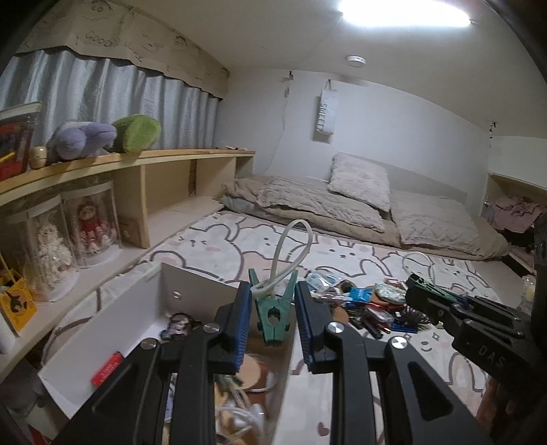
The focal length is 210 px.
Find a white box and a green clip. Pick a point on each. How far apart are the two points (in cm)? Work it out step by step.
White box: pixel (139, 314), depth ≈ 29.6 cm
Green clip: pixel (268, 306), depth ≈ 10.7 cm
Offset across the image ≈ 24.9 cm
Depth offset = 29.6 - 10.7 = 18.9 cm
Total distance = √(offset across the image² + depth offset²) = √(24.9² + 18.9²) = 31.3 cm
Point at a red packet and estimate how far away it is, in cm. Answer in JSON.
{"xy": [116, 359], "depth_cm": 21.9}
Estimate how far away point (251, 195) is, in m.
1.056
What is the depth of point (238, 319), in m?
0.087
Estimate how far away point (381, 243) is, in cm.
96.5
